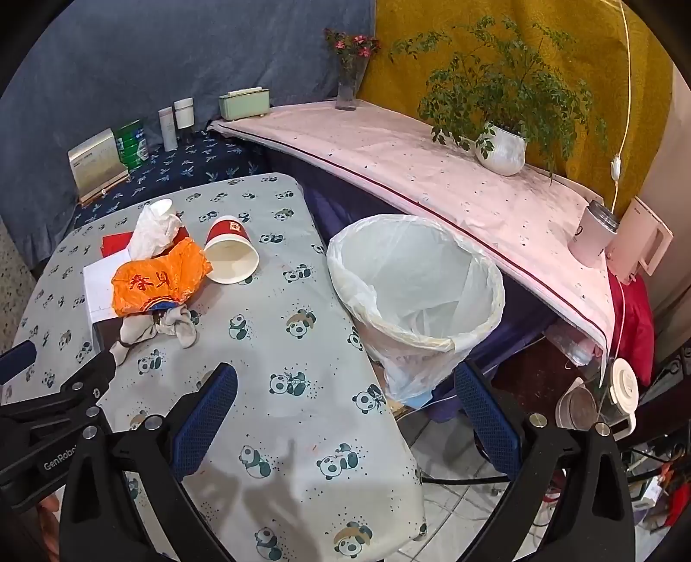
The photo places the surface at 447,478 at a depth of 756 mm.
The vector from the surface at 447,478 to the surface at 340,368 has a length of 871 mm.
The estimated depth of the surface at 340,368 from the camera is 260 mm.
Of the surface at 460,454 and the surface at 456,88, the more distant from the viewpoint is the surface at 460,454.
